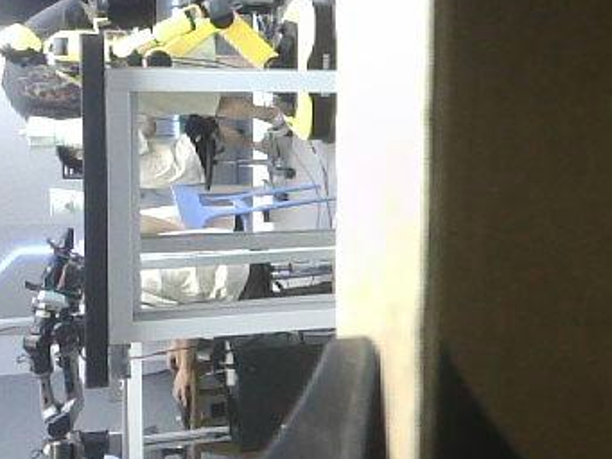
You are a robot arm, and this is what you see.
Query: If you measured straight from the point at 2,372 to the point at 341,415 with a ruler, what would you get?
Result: 500 cm
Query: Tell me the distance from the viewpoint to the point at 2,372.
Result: 480 cm
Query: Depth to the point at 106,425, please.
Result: 282 cm
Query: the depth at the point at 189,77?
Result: 187 cm
